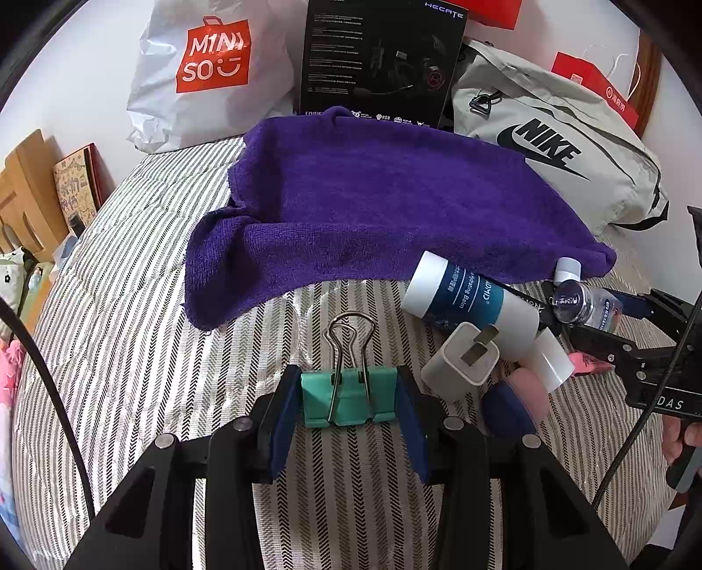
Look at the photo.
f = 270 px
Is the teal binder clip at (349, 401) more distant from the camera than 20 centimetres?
no
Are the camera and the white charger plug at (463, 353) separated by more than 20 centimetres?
no
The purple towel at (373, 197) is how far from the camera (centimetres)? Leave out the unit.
20.7
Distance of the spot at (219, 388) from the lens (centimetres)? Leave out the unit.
11.6
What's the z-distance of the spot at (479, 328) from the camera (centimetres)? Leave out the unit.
12.3
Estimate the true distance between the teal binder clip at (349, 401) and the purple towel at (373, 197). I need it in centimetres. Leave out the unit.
16.2
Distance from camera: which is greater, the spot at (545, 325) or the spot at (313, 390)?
spot at (545, 325)
